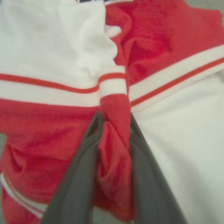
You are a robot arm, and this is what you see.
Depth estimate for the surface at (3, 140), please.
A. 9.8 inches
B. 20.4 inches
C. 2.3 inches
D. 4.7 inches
D
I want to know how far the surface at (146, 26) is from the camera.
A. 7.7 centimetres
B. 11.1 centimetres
B
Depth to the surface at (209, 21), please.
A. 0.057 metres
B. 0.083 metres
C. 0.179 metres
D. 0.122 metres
D
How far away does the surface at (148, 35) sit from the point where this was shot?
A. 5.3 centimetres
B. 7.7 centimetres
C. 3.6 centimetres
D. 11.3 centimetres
D
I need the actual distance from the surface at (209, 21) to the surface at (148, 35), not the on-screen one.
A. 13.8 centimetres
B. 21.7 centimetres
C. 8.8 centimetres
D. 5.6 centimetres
D
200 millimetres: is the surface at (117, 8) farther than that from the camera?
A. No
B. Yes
A
